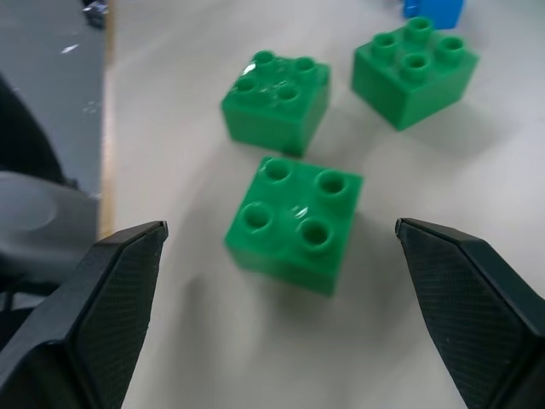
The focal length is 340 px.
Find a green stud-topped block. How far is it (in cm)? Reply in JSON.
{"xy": [413, 72], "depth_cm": 11.5}
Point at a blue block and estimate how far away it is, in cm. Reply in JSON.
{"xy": [444, 12], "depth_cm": 15.1}
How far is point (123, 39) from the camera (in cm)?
18.7
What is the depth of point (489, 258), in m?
0.068
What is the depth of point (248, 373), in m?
0.090
